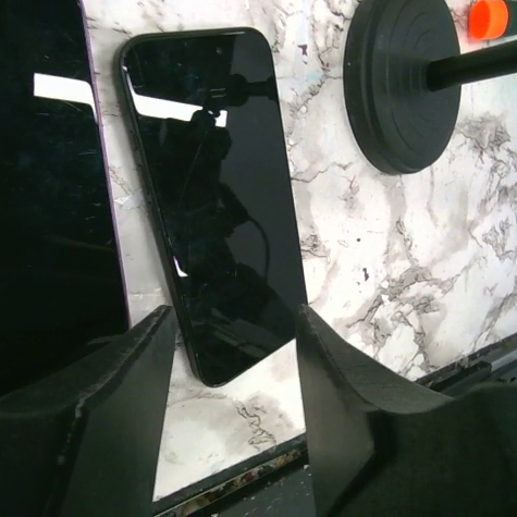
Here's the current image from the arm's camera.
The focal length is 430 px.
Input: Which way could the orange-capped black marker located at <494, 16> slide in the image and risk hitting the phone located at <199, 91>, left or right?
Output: left
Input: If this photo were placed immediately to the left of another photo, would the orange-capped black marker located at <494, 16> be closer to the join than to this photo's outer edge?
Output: yes
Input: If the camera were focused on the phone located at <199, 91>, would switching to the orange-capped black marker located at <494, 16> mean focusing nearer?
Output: no
